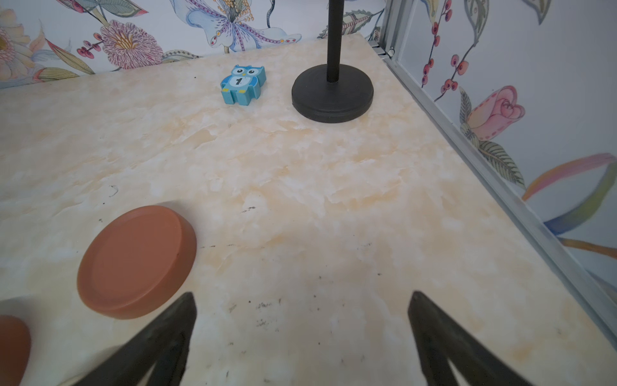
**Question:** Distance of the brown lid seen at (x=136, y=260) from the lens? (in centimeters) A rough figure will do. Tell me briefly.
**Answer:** The z-distance from the camera to the brown lid seen at (x=136, y=260) is 17 centimeters.

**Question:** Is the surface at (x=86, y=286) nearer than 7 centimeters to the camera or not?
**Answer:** nope

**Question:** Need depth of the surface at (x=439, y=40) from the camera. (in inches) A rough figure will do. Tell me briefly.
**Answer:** From the viewpoint of this photo, the surface at (x=439, y=40) is 13 inches away.

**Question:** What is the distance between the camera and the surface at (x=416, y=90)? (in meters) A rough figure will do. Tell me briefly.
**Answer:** The distance from the camera to the surface at (x=416, y=90) is 0.38 meters.

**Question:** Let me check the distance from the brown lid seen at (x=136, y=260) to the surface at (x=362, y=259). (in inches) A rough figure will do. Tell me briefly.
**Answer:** Straight-line distance, the brown lid seen at (x=136, y=260) to the surface at (x=362, y=259): 7 inches.

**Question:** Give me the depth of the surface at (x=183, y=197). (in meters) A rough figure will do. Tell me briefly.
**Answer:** The surface at (x=183, y=197) is at a depth of 0.22 meters.

